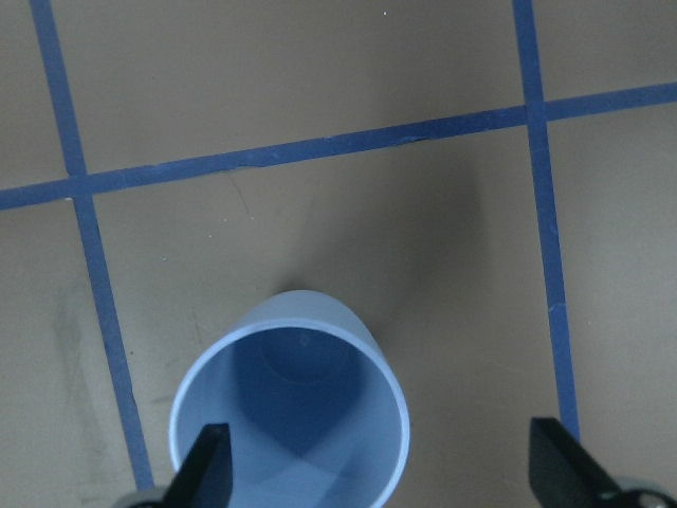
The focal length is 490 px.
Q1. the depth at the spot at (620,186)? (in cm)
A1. 25.6

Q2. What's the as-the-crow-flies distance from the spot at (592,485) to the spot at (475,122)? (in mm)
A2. 184

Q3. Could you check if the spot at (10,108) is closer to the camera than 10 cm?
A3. No.

